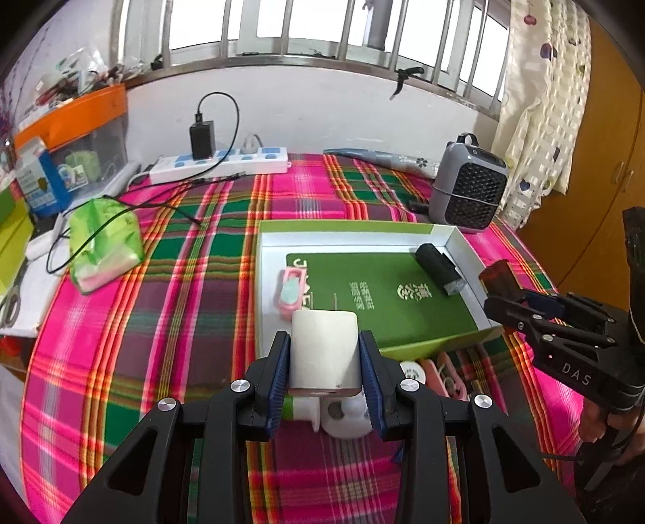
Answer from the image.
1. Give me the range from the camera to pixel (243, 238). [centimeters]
26.8cm
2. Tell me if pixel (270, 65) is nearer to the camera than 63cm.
yes
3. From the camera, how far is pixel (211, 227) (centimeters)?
27.6cm
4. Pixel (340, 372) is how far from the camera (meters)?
0.102m
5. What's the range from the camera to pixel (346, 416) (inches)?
5.5in
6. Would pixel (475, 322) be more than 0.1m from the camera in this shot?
yes
